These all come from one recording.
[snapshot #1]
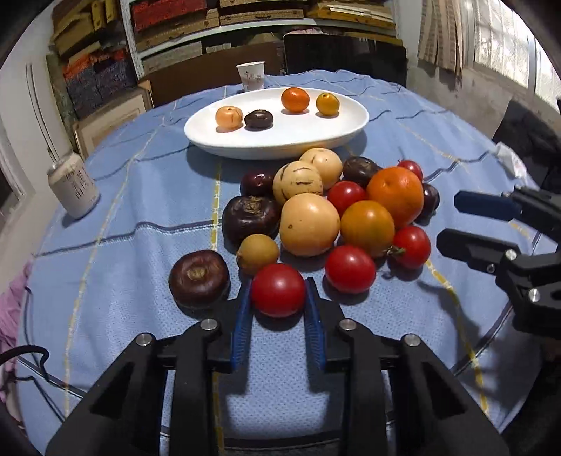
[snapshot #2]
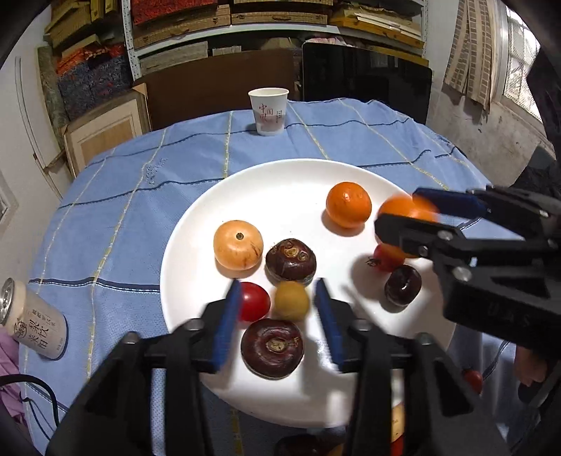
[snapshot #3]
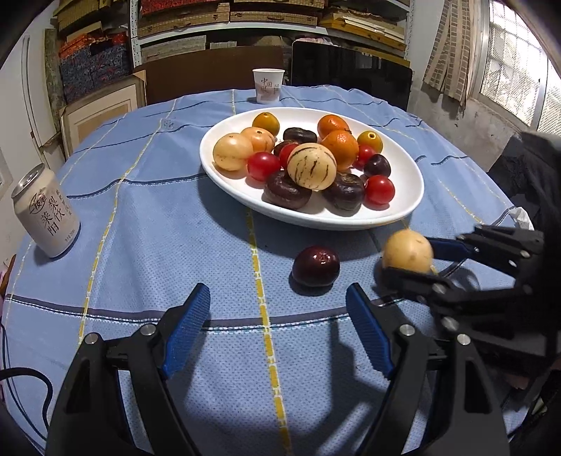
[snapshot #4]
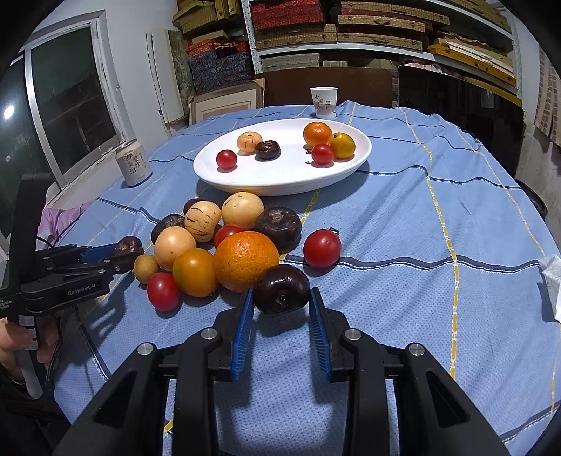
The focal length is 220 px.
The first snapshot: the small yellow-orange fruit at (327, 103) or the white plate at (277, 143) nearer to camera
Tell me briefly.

the white plate

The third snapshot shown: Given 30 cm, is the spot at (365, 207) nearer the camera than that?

Yes.

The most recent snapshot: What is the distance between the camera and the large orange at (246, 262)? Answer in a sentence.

I'd say 13.4 cm.

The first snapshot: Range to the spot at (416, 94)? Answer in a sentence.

I'd estimate 38.6 cm.

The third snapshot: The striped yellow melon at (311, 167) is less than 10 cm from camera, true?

No.

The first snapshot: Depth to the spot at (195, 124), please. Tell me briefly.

Somewhere near 26.8 cm.

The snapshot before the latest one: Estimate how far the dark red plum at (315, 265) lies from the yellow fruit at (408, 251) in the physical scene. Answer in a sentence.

That's roughly 6.7 cm.

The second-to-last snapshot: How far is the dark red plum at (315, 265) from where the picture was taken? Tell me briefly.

13.3 cm.

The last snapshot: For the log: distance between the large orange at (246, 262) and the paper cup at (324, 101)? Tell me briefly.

Around 50.1 cm.

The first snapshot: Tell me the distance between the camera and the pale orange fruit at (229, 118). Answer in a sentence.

I'd say 26.8 cm.

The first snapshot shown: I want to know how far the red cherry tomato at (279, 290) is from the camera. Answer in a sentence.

It's about 10.6 cm away.

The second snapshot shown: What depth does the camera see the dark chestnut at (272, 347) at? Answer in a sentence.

I'd estimate 12.1 cm.

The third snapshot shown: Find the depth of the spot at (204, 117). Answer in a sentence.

The camera is 36.6 cm from the spot at (204, 117).

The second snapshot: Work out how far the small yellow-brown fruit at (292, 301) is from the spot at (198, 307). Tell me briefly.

Just about 7.3 cm.

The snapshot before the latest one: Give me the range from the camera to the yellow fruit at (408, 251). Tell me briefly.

Maybe 13.0 cm.

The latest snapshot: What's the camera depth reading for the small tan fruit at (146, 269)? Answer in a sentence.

It's roughly 16.7 cm from the lens.

